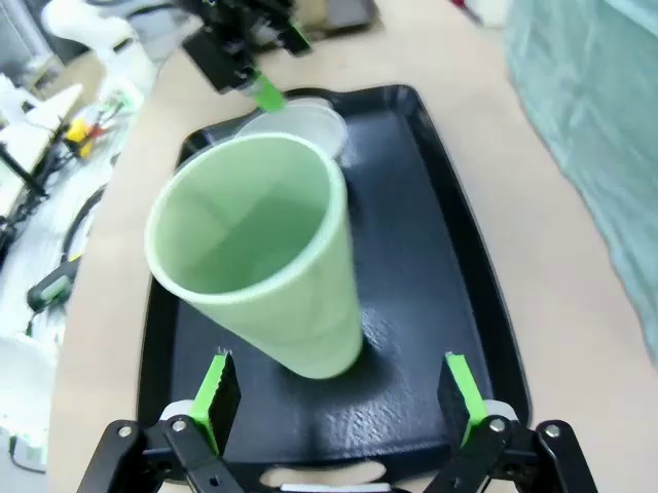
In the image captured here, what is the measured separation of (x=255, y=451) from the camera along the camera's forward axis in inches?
9.69

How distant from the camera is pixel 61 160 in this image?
77.6 centimetres

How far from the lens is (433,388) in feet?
0.816

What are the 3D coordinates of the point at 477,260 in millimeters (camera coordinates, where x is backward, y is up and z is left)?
(-274, -4, -111)

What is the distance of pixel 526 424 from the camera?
0.204m

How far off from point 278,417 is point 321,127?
0.254 metres

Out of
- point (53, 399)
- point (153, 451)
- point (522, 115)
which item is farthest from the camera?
point (522, 115)

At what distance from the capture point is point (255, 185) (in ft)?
0.619

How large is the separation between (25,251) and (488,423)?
0.965 metres

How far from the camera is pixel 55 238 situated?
656mm

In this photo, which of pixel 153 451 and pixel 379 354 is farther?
pixel 379 354

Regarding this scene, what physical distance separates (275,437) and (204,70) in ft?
0.914

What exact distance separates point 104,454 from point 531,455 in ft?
0.369

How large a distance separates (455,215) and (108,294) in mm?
361

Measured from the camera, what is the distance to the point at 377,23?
1.846 ft

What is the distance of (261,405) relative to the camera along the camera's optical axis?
264 mm

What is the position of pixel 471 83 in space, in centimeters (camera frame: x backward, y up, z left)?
(-42.6, 22.2, -17.8)

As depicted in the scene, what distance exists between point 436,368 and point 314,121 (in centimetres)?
24.4

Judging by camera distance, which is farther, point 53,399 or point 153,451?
point 53,399

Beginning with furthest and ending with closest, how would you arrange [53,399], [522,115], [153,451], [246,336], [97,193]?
[97,193], [522,115], [53,399], [246,336], [153,451]

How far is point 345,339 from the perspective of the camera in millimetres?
214

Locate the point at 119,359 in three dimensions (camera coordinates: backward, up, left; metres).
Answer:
(-0.309, -0.101, 0.206)

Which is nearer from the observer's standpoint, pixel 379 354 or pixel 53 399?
pixel 379 354
